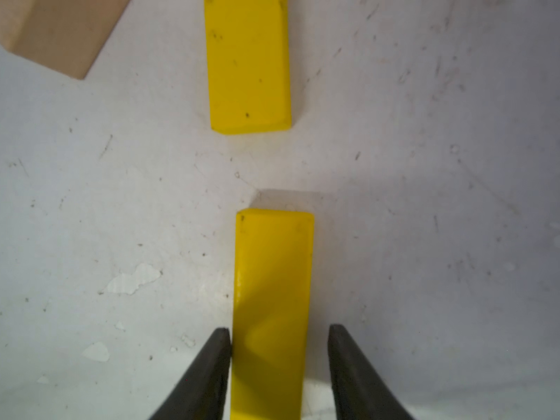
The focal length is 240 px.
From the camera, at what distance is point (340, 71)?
0.095 meters

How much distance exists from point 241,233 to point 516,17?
0.122 meters

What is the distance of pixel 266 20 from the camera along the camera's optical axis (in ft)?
0.272

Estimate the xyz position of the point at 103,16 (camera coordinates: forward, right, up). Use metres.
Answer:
(0.104, -0.080, 0.082)

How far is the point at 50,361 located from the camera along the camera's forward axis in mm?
137

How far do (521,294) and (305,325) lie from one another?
0.270 ft

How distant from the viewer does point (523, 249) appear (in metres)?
0.089

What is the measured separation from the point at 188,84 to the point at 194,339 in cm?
11.4

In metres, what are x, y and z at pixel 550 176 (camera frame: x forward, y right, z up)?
(0.086, 0.098, 0.011)

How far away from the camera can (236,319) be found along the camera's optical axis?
0.092m

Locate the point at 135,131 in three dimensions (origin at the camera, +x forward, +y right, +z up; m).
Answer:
(0.113, -0.070, 0.035)

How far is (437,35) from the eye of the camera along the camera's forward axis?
8.8 centimetres

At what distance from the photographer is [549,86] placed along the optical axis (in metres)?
0.084

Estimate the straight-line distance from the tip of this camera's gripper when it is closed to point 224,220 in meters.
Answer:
0.053

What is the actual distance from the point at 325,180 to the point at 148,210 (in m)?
0.087

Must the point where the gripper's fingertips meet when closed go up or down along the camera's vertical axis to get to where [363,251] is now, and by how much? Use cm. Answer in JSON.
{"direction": "up", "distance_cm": 3.3}

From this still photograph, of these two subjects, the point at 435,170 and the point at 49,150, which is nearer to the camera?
the point at 435,170

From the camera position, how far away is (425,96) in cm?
9.0

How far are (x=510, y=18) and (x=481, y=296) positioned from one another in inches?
3.75

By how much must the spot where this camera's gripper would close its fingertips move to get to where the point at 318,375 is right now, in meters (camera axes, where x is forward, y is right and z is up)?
(0.012, 0.018, -0.021)

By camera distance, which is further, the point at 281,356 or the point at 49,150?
the point at 49,150

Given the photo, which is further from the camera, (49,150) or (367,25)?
(49,150)

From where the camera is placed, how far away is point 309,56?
0.096m

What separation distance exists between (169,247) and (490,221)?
138mm

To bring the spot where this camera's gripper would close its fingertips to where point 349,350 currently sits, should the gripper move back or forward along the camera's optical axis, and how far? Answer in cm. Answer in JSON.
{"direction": "back", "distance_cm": 1.8}
